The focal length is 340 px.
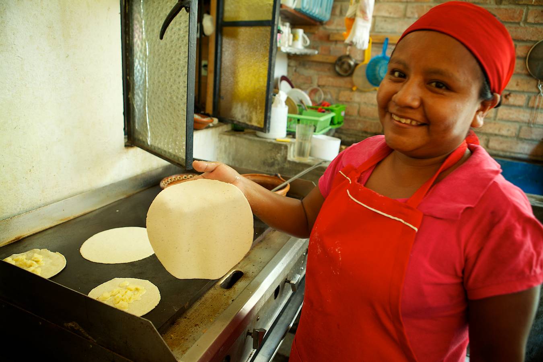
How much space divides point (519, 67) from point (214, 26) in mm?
2738

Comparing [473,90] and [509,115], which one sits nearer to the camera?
[473,90]

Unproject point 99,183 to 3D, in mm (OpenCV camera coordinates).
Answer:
(-809, 12, 1615)

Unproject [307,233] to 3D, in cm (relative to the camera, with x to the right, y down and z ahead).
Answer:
(12, 18, 116)

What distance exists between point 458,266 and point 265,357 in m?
0.79

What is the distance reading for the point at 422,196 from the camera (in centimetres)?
79

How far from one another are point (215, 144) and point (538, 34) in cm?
298

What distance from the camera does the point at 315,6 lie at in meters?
3.11

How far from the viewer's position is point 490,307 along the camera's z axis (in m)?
0.66

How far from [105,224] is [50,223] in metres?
0.20

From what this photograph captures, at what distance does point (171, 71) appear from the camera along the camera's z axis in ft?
4.77

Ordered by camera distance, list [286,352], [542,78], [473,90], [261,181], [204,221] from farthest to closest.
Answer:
[542,78] > [261,181] > [286,352] > [204,221] > [473,90]

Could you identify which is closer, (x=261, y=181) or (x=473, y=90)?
(x=473, y=90)

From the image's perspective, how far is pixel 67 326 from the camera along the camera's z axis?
33.6 inches

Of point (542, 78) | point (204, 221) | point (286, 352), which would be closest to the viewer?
point (204, 221)

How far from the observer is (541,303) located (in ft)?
6.45

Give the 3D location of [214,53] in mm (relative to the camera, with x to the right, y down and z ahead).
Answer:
(-435, -966, 2613)

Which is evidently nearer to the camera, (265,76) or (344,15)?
(265,76)

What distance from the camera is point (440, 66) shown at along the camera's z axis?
71cm

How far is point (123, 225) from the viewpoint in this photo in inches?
56.7

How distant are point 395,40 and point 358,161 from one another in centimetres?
293

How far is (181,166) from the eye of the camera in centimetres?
152

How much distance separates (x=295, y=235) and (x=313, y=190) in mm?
164
